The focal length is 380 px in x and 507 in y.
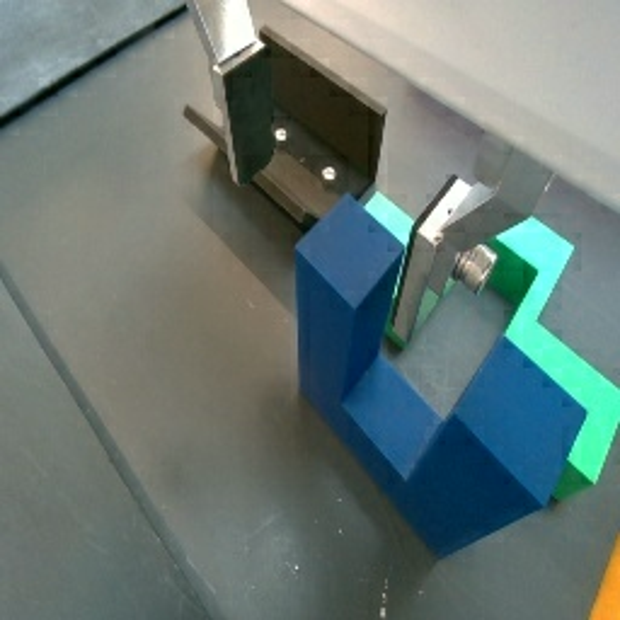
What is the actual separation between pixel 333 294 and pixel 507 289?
0.545 ft

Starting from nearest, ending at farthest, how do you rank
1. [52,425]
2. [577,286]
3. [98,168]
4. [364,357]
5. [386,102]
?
[364,357], [52,425], [577,286], [98,168], [386,102]

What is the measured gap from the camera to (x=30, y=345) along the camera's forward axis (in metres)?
0.225

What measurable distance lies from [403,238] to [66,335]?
22.0 centimetres

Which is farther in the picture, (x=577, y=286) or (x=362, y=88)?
(x=362, y=88)

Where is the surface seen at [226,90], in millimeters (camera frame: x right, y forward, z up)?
(-25, 121, 53)

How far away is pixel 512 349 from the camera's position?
124 mm

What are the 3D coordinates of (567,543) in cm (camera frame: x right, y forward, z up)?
(13.6, 19.2, -9.0)

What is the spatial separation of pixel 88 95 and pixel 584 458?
16.60 inches

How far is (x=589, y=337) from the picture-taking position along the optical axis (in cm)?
23.9

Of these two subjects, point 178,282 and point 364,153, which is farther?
point 364,153

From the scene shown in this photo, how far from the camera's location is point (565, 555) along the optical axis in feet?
0.622

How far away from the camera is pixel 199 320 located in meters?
0.246

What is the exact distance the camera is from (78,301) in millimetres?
253

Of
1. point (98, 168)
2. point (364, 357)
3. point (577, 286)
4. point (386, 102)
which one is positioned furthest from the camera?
point (386, 102)

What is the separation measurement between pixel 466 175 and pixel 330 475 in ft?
0.685

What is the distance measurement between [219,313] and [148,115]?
175mm

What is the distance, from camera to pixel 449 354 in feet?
0.772

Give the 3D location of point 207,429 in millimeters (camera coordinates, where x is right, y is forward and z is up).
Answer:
(-55, 217, -52)

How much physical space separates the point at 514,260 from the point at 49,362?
287mm

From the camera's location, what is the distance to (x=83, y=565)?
0.161m

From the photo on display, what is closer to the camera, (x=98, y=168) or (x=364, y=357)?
(x=364, y=357)

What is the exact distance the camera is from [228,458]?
210 mm
